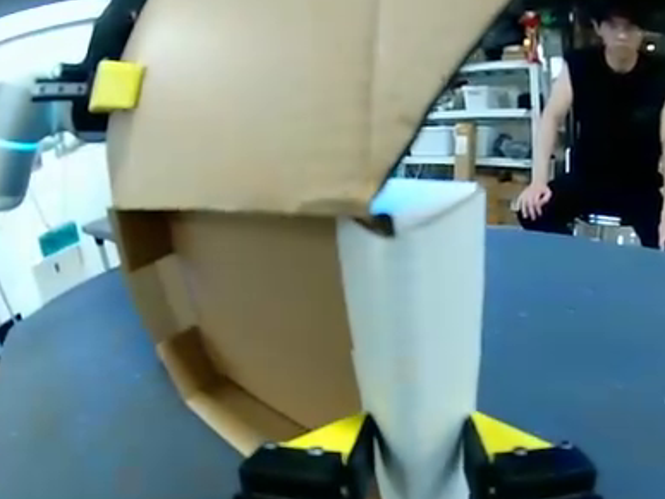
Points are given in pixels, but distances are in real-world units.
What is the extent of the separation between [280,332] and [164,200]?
8.6cm

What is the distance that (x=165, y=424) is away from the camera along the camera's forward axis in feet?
0.69

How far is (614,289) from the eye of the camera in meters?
0.27

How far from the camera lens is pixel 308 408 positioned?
0.18 meters

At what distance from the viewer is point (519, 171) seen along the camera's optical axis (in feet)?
7.71

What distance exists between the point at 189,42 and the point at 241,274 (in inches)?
4.35

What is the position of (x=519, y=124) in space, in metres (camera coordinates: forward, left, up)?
(2.246, -1.306, 0.940)

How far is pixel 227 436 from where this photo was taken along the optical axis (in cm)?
19.2

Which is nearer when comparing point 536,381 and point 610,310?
point 536,381

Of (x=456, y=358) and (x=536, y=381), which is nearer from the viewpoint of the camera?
(x=456, y=358)

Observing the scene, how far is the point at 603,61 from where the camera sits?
88.0 centimetres

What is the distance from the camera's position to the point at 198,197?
92mm

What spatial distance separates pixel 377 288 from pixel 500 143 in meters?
2.64

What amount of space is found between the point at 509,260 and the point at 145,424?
16.03 inches

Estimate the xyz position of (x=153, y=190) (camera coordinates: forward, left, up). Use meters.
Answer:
(0.119, 0.066, 0.022)

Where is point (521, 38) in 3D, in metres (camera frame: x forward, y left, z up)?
(1.872, -1.162, 1.461)

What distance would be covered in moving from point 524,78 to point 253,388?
277.7cm

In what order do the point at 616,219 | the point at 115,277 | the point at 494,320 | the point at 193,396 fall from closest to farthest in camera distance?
1. the point at 193,396
2. the point at 494,320
3. the point at 115,277
4. the point at 616,219

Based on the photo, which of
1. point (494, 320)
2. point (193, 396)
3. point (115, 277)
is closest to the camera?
point (193, 396)

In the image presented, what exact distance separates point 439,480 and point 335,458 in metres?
0.04

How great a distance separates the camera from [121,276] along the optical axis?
0.57 metres

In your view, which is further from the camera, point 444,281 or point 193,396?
point 193,396

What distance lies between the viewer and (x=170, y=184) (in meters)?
0.11
